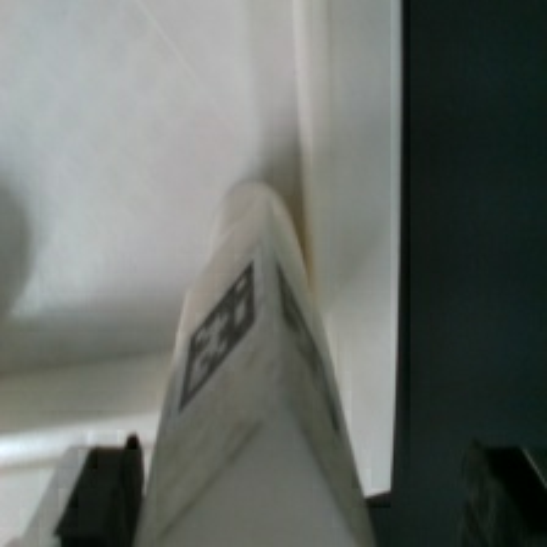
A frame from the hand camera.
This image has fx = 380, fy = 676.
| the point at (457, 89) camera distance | 5.6 in |
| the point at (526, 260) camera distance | 6.2 in |
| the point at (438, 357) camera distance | 6.4 in |
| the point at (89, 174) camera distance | 5.3 in |
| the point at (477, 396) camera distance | 6.7 in |
